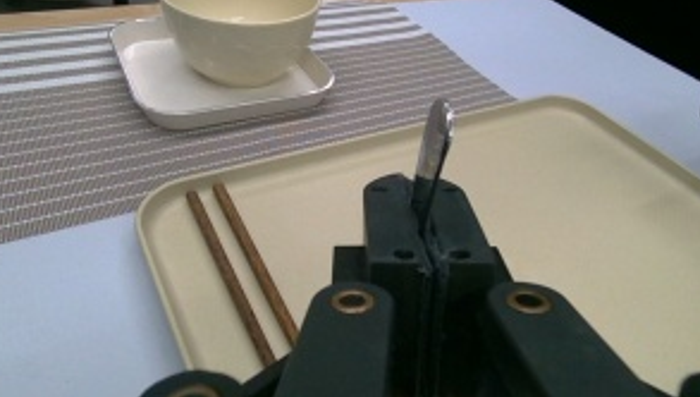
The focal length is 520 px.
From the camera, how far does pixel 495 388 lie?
0.075 meters

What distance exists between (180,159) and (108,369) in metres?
0.150

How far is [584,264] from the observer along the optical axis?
12.37 inches

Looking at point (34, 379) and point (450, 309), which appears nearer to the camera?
point (450, 309)

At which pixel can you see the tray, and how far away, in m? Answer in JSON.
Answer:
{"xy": [689, 261], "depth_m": 0.327}

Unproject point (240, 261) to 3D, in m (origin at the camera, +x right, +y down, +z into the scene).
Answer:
(-0.059, 0.034, 0.280)

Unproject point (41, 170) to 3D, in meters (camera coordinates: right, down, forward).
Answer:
(-0.186, -0.017, 0.313)

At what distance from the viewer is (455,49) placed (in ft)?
1.717

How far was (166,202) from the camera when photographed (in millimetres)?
299

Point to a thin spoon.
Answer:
(436, 156)

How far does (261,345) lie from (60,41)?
337mm

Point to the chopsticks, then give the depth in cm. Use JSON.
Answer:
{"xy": [252, 254], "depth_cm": 28.0}

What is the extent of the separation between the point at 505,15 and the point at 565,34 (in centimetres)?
7.3

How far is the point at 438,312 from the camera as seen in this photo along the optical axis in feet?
0.274

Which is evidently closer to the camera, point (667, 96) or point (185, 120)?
point (185, 120)

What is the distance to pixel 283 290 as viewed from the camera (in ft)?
0.888

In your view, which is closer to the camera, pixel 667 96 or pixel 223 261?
pixel 223 261

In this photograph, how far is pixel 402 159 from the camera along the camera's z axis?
1.210 feet

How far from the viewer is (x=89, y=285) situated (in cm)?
25.8

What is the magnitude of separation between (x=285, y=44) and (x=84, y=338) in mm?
236
